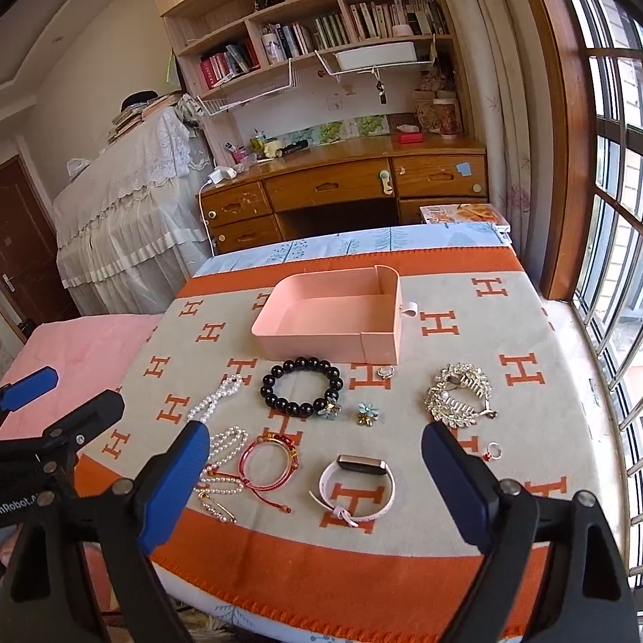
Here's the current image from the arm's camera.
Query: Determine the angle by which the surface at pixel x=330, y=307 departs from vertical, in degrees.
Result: 89
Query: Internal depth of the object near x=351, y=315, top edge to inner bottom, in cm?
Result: 4.5
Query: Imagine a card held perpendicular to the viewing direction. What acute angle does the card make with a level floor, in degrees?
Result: 51
